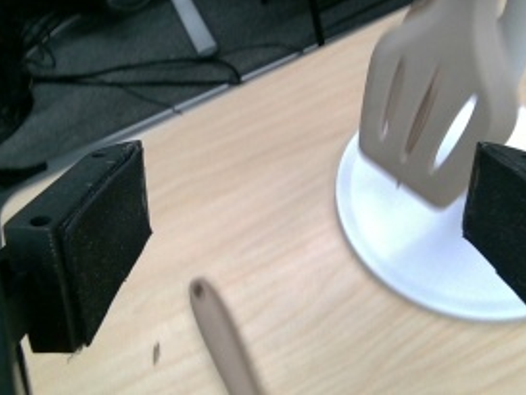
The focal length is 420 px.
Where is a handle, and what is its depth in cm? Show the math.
Position in the image: (215, 325)
Endpoints: (208, 344), (236, 332)
Apparent span = √((236 - 208)² + (344 - 332)²) = 30 px
Physical span ≈ 2.2 cm
Distance from the camera = focal length × physical span / apparent span = 420 × 2.2 / 30 = 30.8 cm
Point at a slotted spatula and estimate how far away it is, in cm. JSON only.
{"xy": [448, 60], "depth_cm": 19.6}
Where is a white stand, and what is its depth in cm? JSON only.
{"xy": [411, 246], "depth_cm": 32.3}
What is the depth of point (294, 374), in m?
0.296
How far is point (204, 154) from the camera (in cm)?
41.5
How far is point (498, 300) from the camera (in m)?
0.292
